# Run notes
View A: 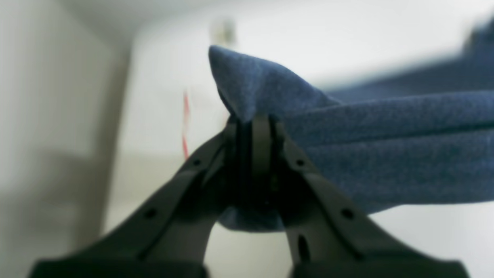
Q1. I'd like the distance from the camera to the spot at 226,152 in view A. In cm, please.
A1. 9.5

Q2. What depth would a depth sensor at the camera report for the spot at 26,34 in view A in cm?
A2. 45.9

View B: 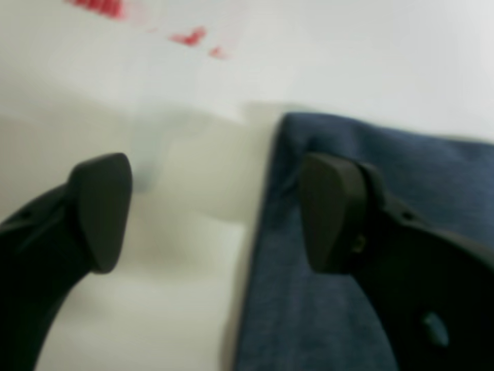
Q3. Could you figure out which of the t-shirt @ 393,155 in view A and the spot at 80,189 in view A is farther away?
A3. spot at 80,189 in view A

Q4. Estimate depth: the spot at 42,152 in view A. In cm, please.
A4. 47.3

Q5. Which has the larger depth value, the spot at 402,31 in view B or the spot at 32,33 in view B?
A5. spot at 402,31 in view B

